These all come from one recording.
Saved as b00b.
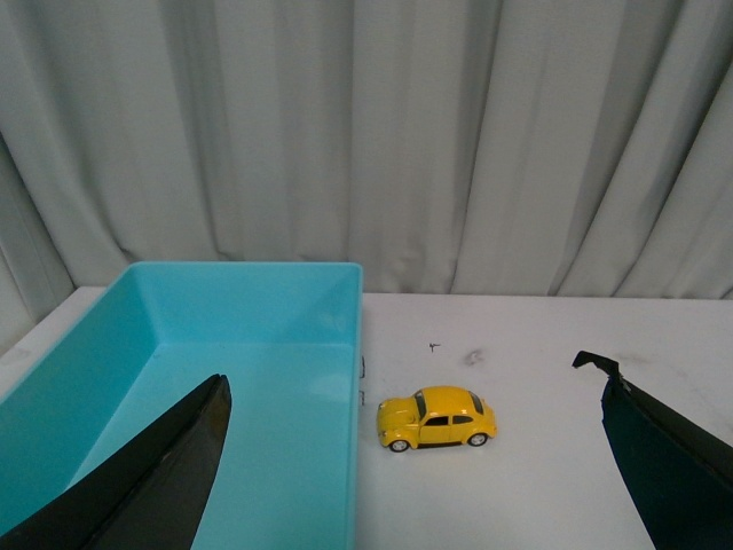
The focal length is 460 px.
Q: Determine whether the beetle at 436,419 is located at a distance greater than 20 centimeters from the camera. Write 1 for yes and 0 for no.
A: 1
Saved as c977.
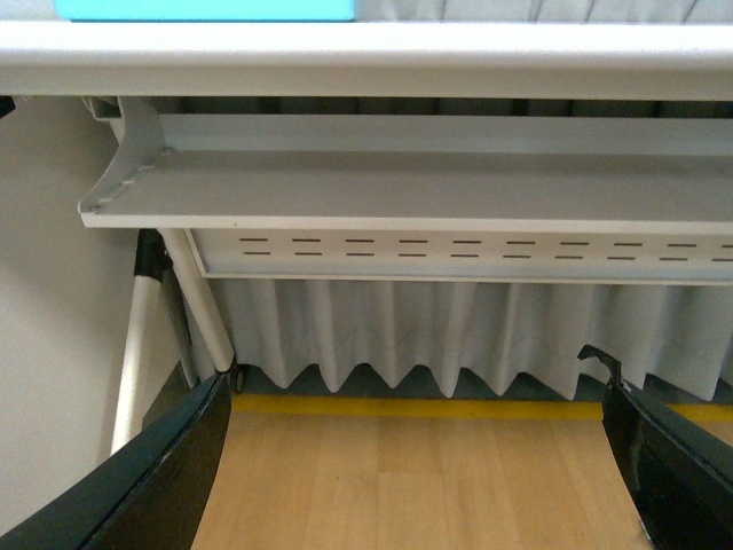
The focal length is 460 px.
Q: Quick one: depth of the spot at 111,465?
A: about 7.1 centimeters
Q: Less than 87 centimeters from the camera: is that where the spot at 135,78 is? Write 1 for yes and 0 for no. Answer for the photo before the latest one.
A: 1
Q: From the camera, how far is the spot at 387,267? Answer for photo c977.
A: about 79.4 centimeters
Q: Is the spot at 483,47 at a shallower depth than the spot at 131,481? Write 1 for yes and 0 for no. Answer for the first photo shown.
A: 0
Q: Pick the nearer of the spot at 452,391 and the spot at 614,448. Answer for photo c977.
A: the spot at 614,448
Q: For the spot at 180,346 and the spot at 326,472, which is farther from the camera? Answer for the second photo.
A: the spot at 180,346
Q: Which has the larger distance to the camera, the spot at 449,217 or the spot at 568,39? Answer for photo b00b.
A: the spot at 449,217
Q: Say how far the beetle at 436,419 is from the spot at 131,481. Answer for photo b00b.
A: about 33.9 centimeters
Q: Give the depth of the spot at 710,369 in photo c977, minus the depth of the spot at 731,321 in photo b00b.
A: 29.0 centimeters
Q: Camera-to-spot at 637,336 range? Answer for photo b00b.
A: about 53.9 centimeters
